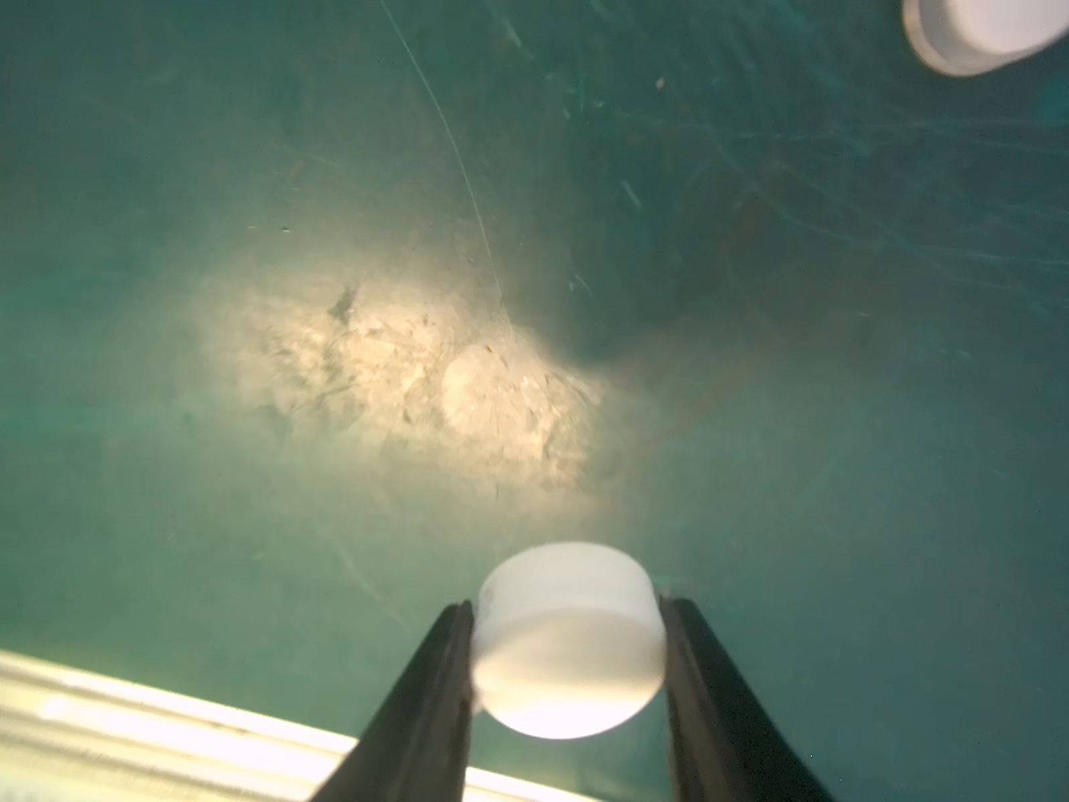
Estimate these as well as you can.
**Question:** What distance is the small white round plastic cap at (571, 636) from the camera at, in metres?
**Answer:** 0.077 m.

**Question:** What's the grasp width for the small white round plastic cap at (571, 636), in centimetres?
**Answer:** 3.4 cm.

